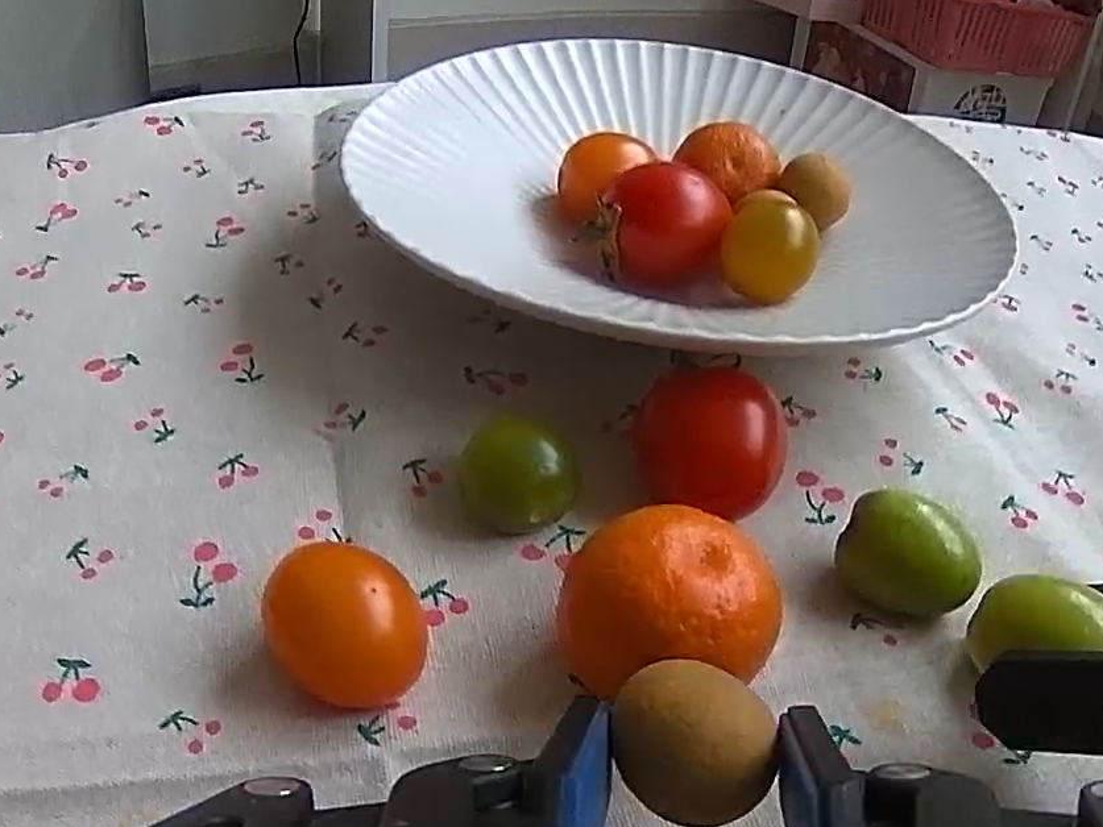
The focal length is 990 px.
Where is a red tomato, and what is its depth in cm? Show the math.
Pixel: (710, 433)
Endpoints: (634, 443), (786, 443)
Apparent size = 786 − 634 = 152 px
Physical size ≈ 3.5 cm
Distance = focal length × physical size ÷ apparent size = 990 × 3.5 ÷ 152 = 22.8 cm
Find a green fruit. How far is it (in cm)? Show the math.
Pixel: (908, 557)
Endpoints: (883, 611), (937, 502)
Apparent size = √((937 − 883)² + (611 − 502)²) = 122 px
Physical size ≈ 2.8 cm
Distance = focal length × physical size ÷ apparent size = 990 × 2.8 ÷ 122 = 22.7 cm
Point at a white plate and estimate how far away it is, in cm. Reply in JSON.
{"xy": [455, 154], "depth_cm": 29.8}
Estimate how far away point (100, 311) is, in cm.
25.9
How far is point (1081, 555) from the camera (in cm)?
25.2
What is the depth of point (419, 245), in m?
0.23
